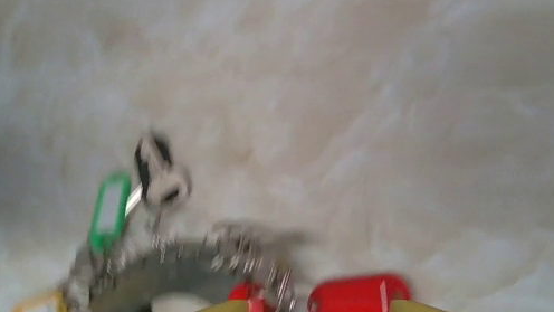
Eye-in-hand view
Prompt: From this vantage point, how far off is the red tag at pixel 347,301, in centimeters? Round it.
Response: Estimated at 21 cm.

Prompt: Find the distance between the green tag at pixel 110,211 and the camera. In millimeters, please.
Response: The camera is 268 mm from the green tag at pixel 110,211.

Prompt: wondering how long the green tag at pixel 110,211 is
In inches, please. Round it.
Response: close to 2 in

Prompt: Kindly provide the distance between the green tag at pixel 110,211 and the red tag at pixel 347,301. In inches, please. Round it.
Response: Looks like 6 in.

